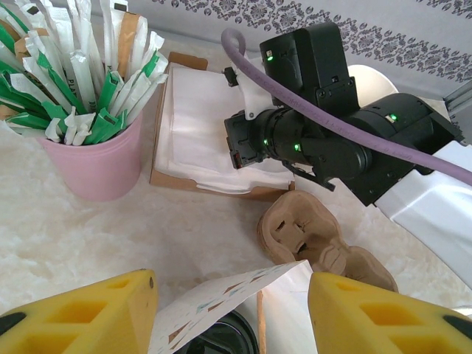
When the cardboard tray at (x=158, y=177) is moved to the brown cup carrier at (x=310, y=236), does it go right or left in the photo? right
Which way, up or down in the image, would the cardboard tray at (x=158, y=177) have to slide to end up at the brown cup carrier at (x=310, y=236)? down
